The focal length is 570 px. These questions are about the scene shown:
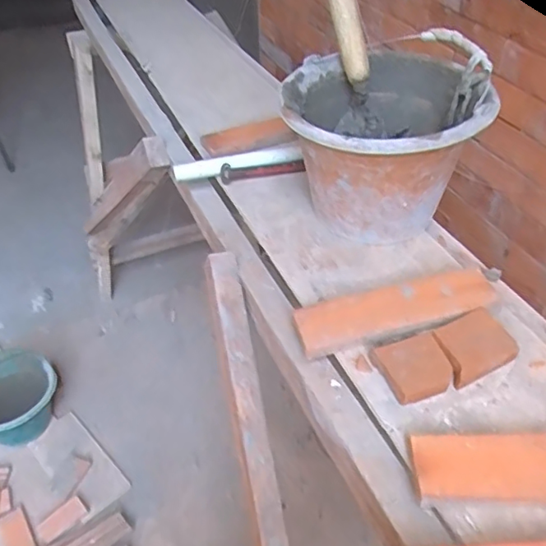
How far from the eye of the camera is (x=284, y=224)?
29.48 inches

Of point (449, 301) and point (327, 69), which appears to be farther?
point (327, 69)

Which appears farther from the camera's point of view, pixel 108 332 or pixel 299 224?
pixel 108 332

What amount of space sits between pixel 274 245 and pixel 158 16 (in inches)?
31.57

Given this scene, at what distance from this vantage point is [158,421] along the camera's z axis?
66.45 inches

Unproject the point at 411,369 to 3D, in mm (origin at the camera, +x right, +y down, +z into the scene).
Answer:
(133, 93, 546)

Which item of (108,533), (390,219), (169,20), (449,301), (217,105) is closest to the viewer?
(449,301)

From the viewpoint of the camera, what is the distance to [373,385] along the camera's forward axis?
56.6 cm

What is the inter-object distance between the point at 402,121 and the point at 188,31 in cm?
62.4

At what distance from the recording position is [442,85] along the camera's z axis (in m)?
0.742

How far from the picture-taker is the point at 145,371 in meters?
1.809

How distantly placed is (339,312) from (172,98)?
0.656m

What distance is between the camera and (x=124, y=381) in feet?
5.879

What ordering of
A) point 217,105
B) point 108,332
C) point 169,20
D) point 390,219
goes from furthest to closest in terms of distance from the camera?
point 108,332 > point 169,20 > point 217,105 > point 390,219

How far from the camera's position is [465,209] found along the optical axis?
3.498 ft

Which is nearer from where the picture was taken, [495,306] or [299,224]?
[495,306]

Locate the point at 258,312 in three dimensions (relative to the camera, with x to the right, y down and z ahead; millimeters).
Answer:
(-18, 48, 694)

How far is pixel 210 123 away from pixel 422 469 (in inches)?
29.95

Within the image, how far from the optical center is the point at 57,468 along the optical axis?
156.8 centimetres

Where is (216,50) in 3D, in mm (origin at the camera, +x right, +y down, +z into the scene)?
(-113, -448, 1143)

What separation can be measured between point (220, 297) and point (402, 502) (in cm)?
33.4

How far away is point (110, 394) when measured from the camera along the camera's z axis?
177.4cm

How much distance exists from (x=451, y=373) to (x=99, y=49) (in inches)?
46.81
